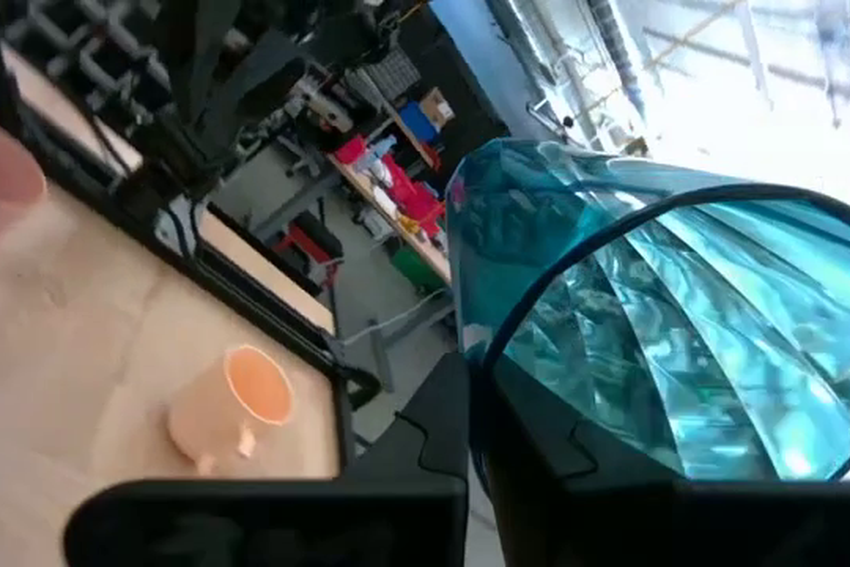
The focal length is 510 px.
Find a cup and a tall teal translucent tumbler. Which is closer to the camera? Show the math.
Cup: at (236, 402), depth ≈ 43.4 cm
Tall teal translucent tumbler: at (694, 296), depth ≈ 15.0 cm
Compare the depths: 15.0 < 43.4
Closer: tall teal translucent tumbler
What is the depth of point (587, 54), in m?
4.74
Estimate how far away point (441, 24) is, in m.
4.32
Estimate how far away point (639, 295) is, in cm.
15.2
